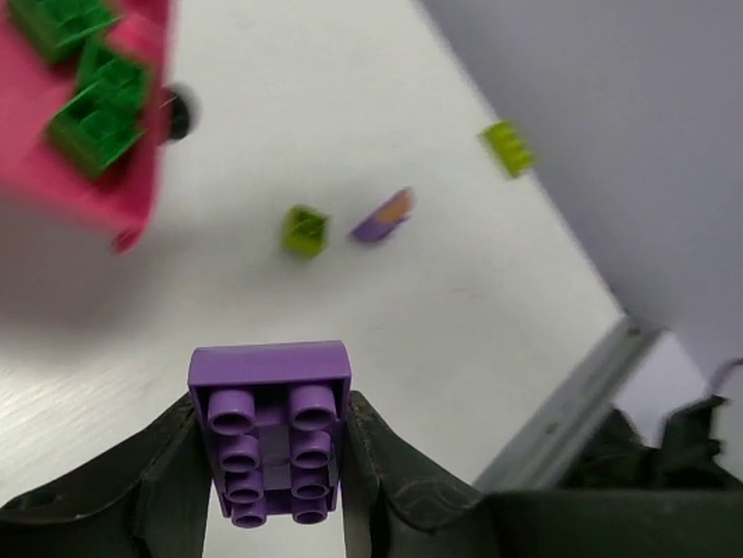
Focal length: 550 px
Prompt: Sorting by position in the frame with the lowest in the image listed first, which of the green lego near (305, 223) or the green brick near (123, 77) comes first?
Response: the green lego

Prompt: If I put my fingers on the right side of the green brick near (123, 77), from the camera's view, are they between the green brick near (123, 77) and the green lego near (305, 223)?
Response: yes

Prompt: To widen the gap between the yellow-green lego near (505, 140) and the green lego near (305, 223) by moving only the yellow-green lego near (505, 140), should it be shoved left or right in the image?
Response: right

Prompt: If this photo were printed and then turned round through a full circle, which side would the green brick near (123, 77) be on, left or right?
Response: left

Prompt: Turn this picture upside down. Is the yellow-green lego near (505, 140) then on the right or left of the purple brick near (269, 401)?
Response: left

